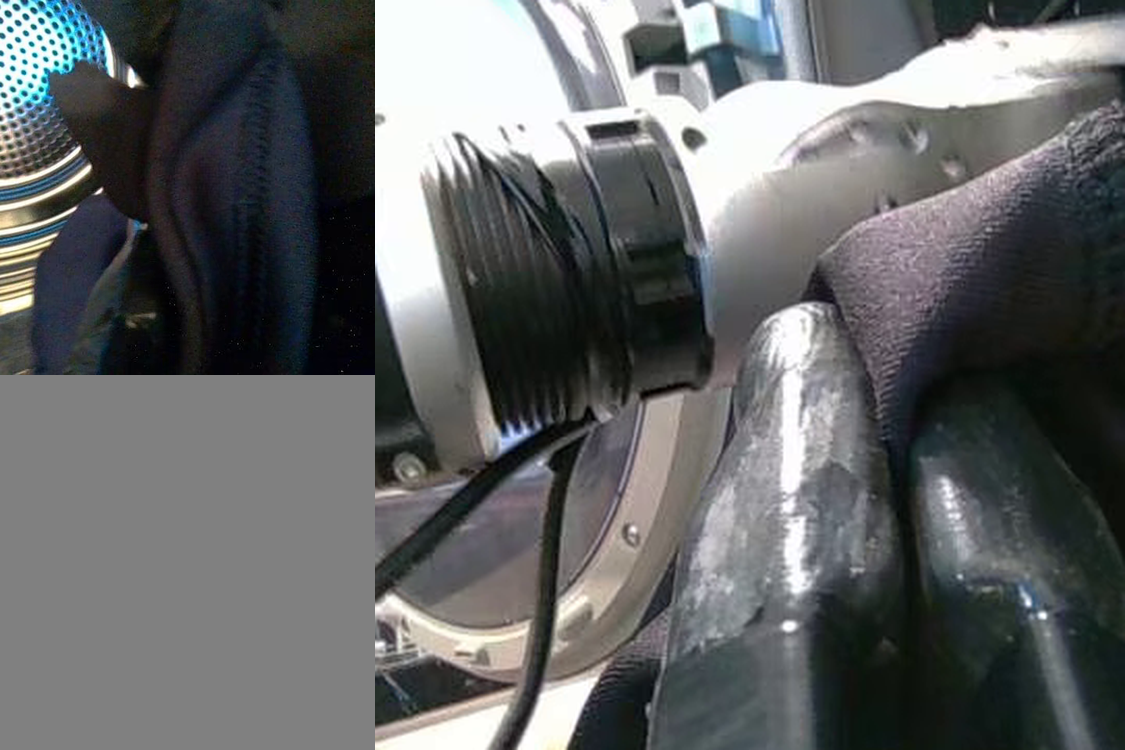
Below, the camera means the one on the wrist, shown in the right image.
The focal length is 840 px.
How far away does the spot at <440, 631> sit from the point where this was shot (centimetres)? 43 centimetres
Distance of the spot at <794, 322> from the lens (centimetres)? 7 centimetres
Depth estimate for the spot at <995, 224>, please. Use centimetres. 7 centimetres
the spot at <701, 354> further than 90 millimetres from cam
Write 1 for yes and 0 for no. 1
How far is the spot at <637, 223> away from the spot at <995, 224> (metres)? 0.09 metres
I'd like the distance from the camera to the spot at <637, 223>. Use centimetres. 14 centimetres
